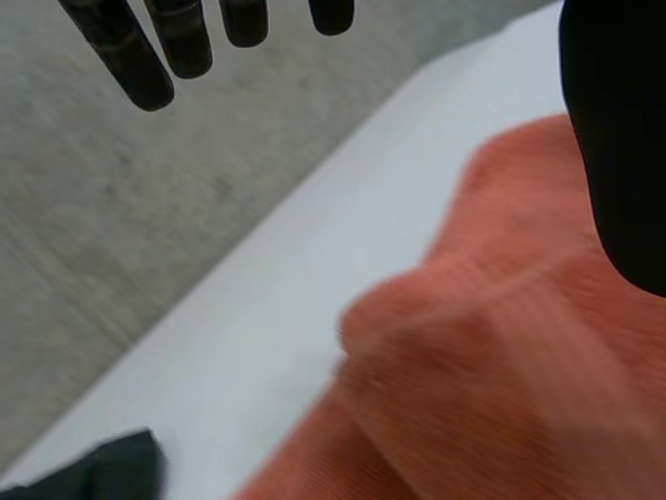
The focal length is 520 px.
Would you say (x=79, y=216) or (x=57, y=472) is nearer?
(x=57, y=472)

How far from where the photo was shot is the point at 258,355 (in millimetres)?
391

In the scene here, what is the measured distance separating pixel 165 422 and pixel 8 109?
1.205 feet

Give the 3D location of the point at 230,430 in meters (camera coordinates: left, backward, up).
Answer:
(0.064, -0.335, -0.113)

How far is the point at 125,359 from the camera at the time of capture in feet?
1.907

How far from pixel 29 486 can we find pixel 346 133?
58.3 cm

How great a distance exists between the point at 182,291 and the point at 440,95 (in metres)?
0.406

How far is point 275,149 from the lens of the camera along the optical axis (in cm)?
71.2

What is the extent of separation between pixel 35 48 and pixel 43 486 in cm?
43.4

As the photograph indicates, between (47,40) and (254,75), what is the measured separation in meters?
0.246

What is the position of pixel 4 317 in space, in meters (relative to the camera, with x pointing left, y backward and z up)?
(0.330, -0.532, -0.067)

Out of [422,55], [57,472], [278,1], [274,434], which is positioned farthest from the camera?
[422,55]

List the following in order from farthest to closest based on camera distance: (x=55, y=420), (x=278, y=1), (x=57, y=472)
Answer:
(x=278, y=1) > (x=55, y=420) > (x=57, y=472)

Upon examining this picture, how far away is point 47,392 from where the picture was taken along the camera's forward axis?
553 millimetres

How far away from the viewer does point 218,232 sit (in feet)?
2.179

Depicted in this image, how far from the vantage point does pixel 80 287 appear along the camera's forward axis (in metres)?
0.572

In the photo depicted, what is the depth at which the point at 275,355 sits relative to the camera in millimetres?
375

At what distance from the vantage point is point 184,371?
1.489ft

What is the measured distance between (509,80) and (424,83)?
0.784ft

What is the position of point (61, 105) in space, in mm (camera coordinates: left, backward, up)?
(292, -560, 156)

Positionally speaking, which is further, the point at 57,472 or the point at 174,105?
the point at 174,105

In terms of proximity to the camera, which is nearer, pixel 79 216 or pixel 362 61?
pixel 79 216

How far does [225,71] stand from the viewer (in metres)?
0.669
